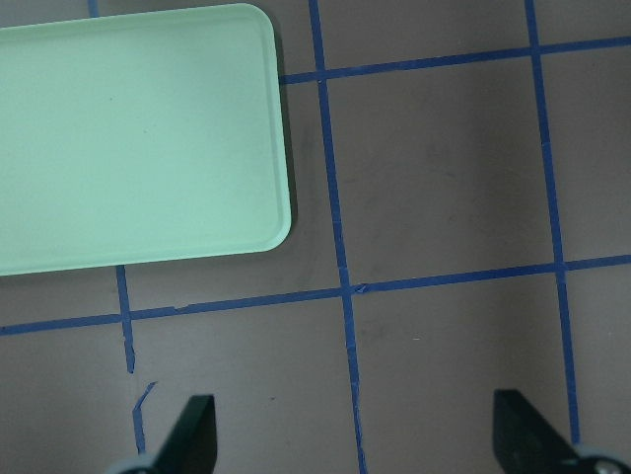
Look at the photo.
In the left-right direction, the tray located at <143, 150> is displaced from the claw by 21 cm left.
In this camera frame, the fingers aim at the tray located at <143, 150> once they move up.
Along the camera's viewing axis, the tray located at <143, 150> is 50 cm out.
